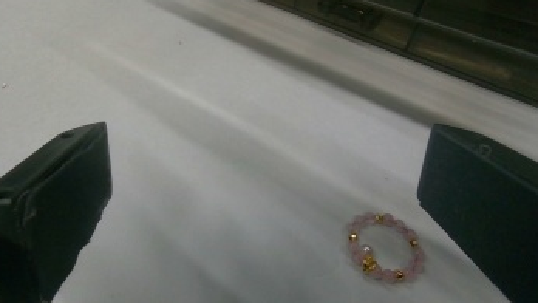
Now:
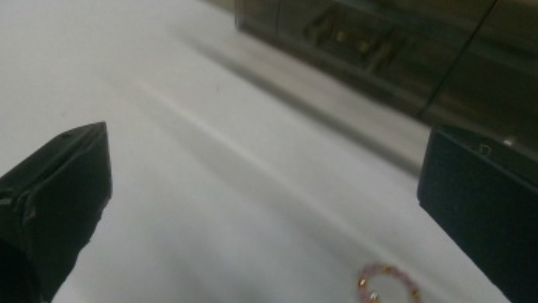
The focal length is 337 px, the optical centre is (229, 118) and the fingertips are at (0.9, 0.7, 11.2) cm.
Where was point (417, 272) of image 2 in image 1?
[414, 218]
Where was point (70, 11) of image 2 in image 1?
out of view
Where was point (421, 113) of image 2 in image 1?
[406, 48]
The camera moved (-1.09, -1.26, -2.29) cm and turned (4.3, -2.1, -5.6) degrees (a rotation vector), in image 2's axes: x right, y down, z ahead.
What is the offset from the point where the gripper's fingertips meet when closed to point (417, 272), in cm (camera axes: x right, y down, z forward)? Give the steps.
Same point in image 1: (414, 218)
Lens distortion: small
Without the rotation = (414, 218) rotated by (-4.3, 2.1, 5.6) degrees = (423, 268)
Shift in x = 423 − 417 = 6 px, too small to triangulate
Depth ≈ 15.3 cm
Right of the camera = (x − centre x) × depth ÷ focal length = (417 − 229) × 15.3 ÷ 337 = 8.5 cm
Down from the camera = (y − centre y) × depth ÷ focal length = (272 − 118) × 15.3 ÷ 337 = 7.0 cm
Offset = (right, down, depth) − fingertips = (8.5, 7.0, 15.3) − (0.9, 0.7, 11.2) = (7.6, 6.3, 4.1) cm
Is that point where the fingertips would close? no
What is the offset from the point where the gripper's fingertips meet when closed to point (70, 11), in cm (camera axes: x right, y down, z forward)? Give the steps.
Same point in image 1: out of view, so can't triangulate
Depth ≈ 29.8 cm
Right of the camera = (x − centre x) × depth ÷ focal length = (70 − 229) × 29.8 ÷ 337 = -14.1 cm
Down from the camera = (y − centre y) × depth ÷ focal length = (11 − 118) × 29.8 ÷ 337 = -9.5 cm
Offset = (right, down, depth) − fingertips = (-14.1, -9.5, 29.8) − (0.9, 0.7, 11.2) = (-15.0, -10.2, 18.6) cm
Is that point where the fingertips would close? no
